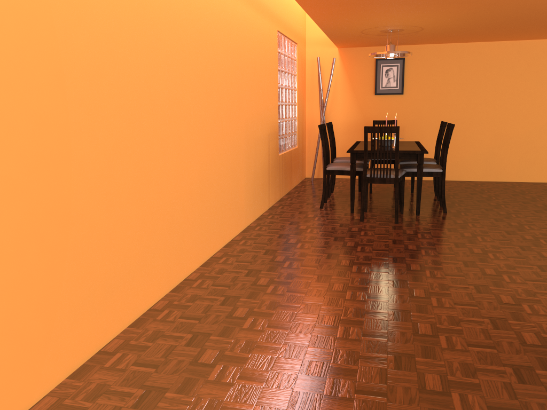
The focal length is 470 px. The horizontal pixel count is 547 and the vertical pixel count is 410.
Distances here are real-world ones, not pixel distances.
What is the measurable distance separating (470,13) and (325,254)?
2495 millimetres

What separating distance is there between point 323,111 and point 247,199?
263cm

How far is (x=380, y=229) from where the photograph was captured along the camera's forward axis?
375cm

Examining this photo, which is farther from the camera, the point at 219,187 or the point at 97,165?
the point at 219,187

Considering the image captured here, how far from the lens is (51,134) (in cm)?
160

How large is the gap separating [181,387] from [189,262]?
3.84ft

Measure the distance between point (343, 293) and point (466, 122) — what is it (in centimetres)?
436

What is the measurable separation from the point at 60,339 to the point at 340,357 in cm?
103

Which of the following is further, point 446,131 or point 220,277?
point 446,131

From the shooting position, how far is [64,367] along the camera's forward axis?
5.61 feet

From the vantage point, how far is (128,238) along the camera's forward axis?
2.11m

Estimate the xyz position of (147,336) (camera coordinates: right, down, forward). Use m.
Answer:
(-0.54, 0.56, 2.03)

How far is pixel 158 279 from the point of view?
2406 millimetres

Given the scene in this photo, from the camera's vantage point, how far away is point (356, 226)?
3.88 meters

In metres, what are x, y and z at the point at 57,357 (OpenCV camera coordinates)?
(-0.76, 0.54, 1.68)

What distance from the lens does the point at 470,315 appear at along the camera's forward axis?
219cm

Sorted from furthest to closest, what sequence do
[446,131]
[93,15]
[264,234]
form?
1. [446,131]
2. [264,234]
3. [93,15]

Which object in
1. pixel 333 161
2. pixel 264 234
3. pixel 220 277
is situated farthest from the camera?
pixel 333 161

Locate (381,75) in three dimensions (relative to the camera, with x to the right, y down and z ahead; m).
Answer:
(1.39, -1.67, 6.11)

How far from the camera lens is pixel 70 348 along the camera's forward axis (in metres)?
1.74

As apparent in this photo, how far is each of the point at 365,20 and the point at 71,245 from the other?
3.46 m

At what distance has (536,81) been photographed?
573cm
